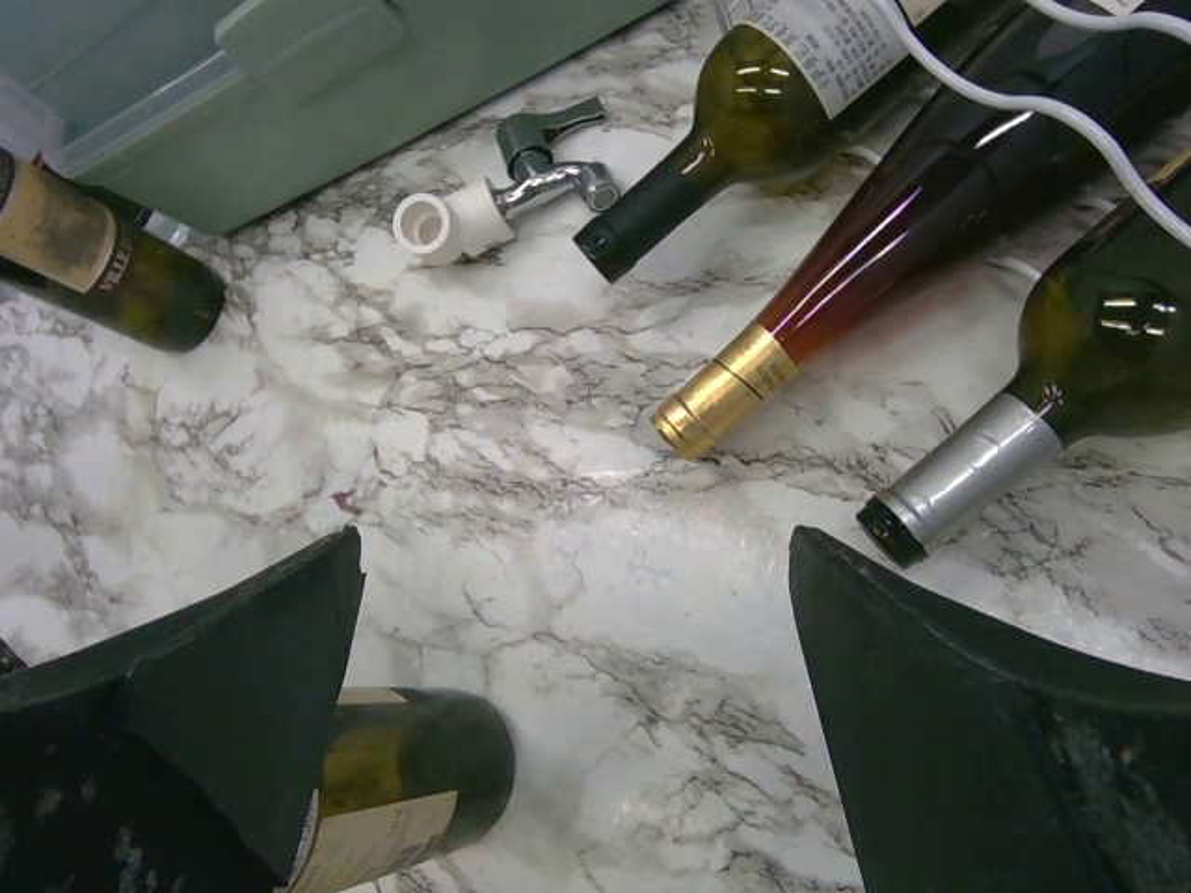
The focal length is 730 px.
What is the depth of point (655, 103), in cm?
42.5
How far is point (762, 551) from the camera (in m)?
0.328
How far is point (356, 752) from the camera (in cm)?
25.4
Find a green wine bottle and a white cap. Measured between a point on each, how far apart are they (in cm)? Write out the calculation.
Green wine bottle: at (108, 274), depth ≈ 46.0 cm
White cap: at (440, 231), depth ≈ 41.0 cm
Gap in the image plane ≈ 22.3 cm
Depth gap = 46.0 - 41.0 = 5.0 cm
Total distance = √(gap in the image plane² + depth gap²) = √(22.3² + 5.0²) = 22.9 cm
